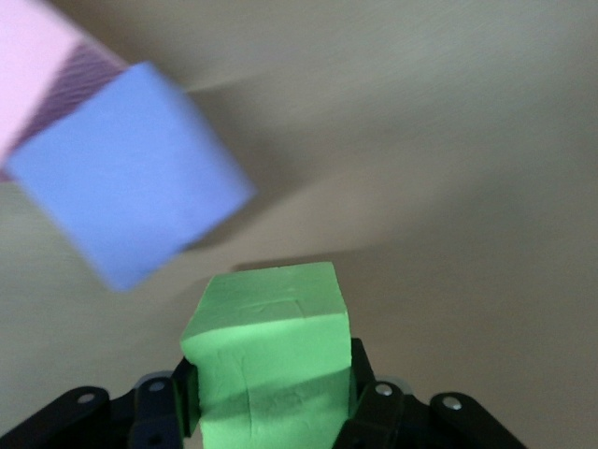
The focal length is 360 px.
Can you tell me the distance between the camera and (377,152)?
0.191 metres

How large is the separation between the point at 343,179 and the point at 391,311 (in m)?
0.082

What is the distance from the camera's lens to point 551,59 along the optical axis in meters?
0.190

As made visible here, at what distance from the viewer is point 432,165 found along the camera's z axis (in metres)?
0.195

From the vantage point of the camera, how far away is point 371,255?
0.202 meters

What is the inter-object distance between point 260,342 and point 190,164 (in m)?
0.067

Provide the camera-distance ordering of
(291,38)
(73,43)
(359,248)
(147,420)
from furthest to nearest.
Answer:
(359,248), (291,38), (73,43), (147,420)

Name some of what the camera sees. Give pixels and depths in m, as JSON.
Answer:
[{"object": "green block", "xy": [266, 355], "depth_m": 0.123}, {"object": "purple block", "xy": [122, 200], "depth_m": 0.128}]

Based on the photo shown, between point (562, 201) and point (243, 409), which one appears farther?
point (562, 201)

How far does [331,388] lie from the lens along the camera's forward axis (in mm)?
126

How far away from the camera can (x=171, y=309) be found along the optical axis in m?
0.198

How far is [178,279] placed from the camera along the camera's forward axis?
7.68 inches

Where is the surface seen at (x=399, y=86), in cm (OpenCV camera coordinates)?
(5.0, -7.3, 18.6)

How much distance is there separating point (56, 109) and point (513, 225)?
0.227 metres

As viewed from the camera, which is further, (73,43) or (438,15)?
(438,15)

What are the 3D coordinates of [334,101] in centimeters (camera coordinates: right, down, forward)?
(1.7, -6.5, 18.4)

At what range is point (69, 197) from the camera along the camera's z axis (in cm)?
12.6

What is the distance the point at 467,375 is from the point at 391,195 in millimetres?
124
